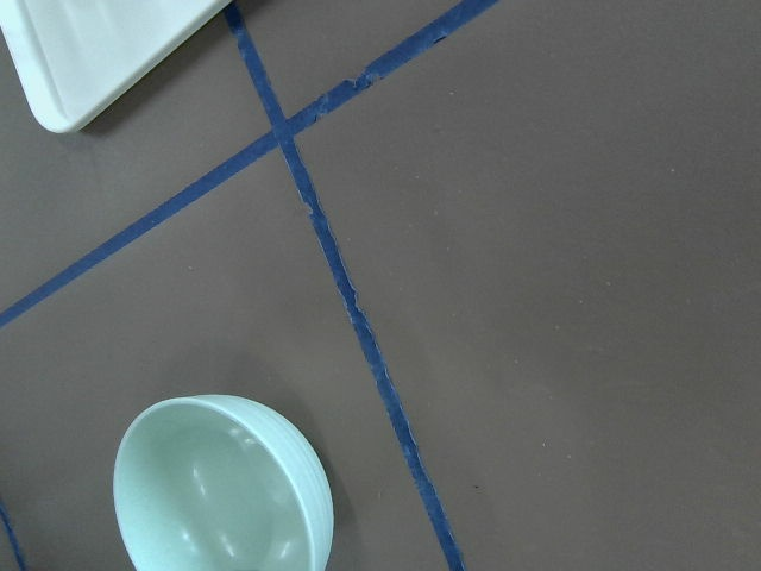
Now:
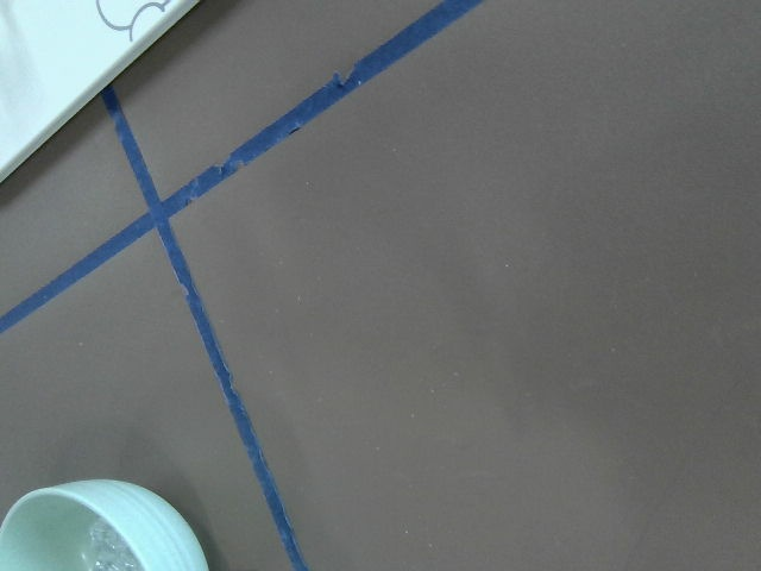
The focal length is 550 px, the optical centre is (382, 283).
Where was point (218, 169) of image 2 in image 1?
[352, 83]
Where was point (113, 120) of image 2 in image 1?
[236, 38]
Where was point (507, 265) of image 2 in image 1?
[671, 170]
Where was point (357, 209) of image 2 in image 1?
[505, 119]
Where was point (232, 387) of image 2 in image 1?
[357, 305]
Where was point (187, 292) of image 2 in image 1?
[311, 210]
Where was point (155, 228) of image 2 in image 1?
[278, 147]
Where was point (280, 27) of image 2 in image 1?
out of view
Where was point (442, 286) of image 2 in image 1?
[597, 194]
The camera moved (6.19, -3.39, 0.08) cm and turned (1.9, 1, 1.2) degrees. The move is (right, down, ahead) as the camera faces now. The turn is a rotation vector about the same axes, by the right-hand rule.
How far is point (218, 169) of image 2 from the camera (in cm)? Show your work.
Match in image 1: (352, 83)
Lens distortion: small
With the camera's turn undone = (352, 83) rotated by (-1.9, -1, -1.2) degrees = (339, 104)
Disparity in x = 339 - 218 = 121 px
Pixels from centre = 339 - 382 = -43 px
Depth = (focal length * move right - pixels from centre * move ahead) / disparity = (550 * 6.19 - (-43) * 0.08) / 121 = (3404.5 - (-3.44)) / 121 = 3407.94 / 121 = 28.2 cm
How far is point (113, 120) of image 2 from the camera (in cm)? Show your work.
Match in image 1: (236, 38)
Lens distortion: small
With the camera's turn undone = (236, 38) rotated by (-1.9, -1, -1.2) degrees = (223, 62)
Disparity in x = 223 - 113 = 110 px
Pixels from centre = 223 - 382 = -159 px
Depth = (focal length * move right - pixels from centre * move ahead) / disparity = (550 * 6.19 - (-159) * 0.08) / 110 = (3404.5 - (-12.72)) / 110 = 3417.22 / 110 = 31.1 cm
